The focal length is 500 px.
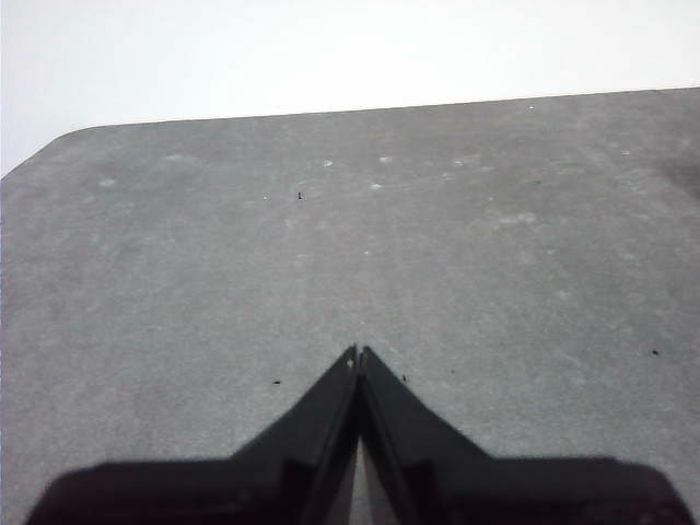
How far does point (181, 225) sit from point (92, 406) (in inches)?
7.91

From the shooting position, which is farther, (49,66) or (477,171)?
(49,66)

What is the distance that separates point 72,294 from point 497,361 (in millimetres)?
290

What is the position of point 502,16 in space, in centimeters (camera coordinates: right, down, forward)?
(18.8, -32.2, 65.2)

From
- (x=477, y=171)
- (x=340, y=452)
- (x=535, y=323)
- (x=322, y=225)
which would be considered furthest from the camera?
(x=477, y=171)

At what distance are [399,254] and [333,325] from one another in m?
0.095

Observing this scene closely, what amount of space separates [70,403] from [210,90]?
51.5 centimetres

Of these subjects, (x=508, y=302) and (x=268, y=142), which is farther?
(x=268, y=142)

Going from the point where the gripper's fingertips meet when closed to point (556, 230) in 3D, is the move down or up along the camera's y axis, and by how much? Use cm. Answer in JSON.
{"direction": "up", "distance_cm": 5.3}

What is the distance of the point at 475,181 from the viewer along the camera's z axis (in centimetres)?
48.4

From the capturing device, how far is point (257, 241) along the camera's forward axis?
0.405 m

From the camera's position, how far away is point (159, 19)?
62.9cm

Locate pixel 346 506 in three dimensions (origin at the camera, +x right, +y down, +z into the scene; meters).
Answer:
(-0.003, 0.053, 0.108)

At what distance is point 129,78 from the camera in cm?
66.2

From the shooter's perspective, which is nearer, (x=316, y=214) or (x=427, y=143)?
(x=316, y=214)

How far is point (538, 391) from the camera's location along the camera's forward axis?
0.261 m

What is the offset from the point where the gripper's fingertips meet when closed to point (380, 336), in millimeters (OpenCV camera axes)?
(13, 18, 169)

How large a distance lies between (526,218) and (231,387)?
0.277m

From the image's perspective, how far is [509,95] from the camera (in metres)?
0.708

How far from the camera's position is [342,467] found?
0.338 feet

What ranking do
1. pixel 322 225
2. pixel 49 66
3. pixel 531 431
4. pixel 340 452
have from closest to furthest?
pixel 340 452 < pixel 531 431 < pixel 322 225 < pixel 49 66

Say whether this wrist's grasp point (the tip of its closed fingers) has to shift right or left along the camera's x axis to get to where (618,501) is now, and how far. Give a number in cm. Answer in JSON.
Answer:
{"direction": "right", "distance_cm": 2.7}

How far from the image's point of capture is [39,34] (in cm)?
62.7

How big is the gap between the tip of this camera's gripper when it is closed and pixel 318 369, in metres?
0.153

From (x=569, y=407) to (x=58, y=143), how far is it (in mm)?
669

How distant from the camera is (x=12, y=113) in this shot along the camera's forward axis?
673 millimetres

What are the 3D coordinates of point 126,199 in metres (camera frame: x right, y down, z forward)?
(-0.225, -0.062, 0.483)
